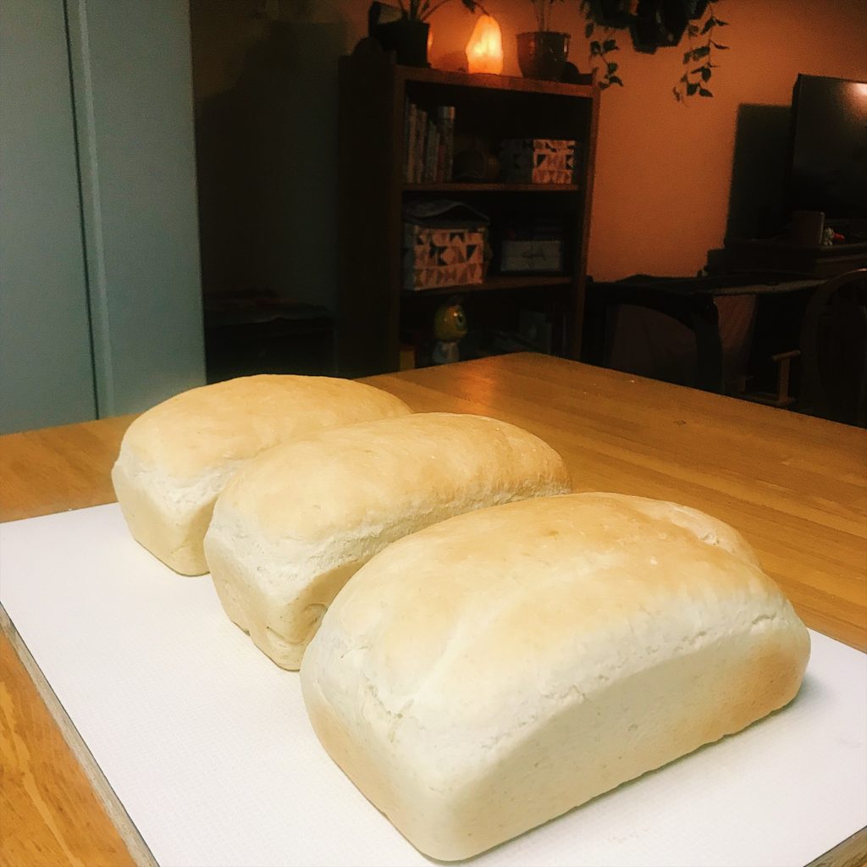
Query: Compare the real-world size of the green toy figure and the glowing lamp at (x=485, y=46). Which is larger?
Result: The green toy figure.
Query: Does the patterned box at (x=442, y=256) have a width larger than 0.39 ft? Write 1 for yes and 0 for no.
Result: 1
